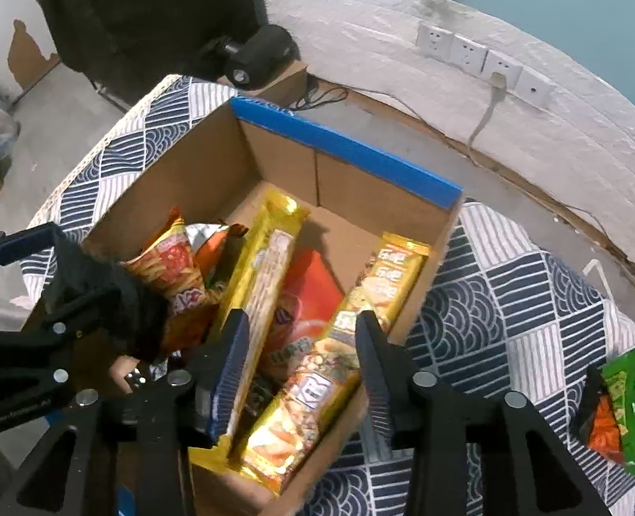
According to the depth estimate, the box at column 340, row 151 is 237 mm from the camera.
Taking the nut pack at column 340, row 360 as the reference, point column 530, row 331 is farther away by 38 mm.
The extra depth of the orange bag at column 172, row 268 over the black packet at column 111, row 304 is 58 mm.
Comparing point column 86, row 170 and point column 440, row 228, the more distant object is point column 86, row 170.
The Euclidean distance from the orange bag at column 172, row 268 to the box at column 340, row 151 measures 155 mm.
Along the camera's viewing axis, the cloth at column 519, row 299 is 253 mm out.
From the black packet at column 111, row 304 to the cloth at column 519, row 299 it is 324 mm.
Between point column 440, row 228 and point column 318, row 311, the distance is 117 mm.
